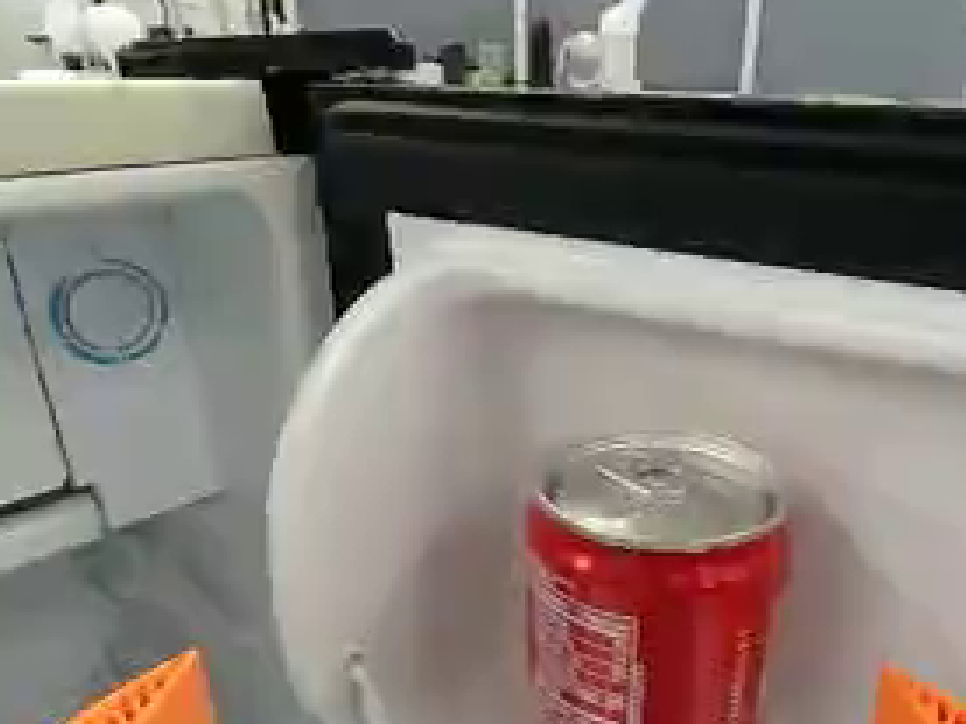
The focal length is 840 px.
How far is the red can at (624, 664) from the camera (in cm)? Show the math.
Actual span ≈ 5.0 cm
Endpoints: (530, 664), (764, 664)
Span in pixels = 764 − 530 = 234 px
Distance = focal length × actual span ÷ span in pixels = 840 × 5.0 ÷ 234 = 17.9 cm
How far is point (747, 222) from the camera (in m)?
0.18
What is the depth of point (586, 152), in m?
0.19
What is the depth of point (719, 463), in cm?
18.7
